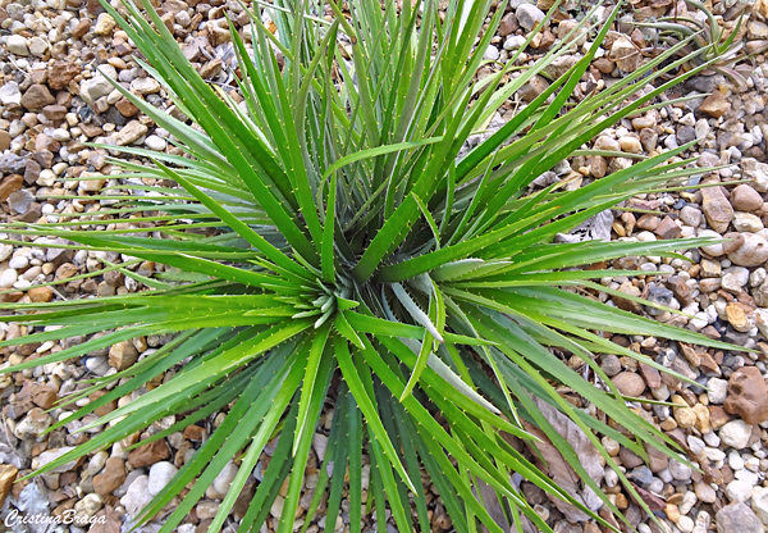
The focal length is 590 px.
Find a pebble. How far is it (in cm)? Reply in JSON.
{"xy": [716, 208], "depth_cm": 49.9}
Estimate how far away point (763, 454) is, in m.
0.449
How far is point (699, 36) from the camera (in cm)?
53.2
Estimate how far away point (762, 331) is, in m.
0.471
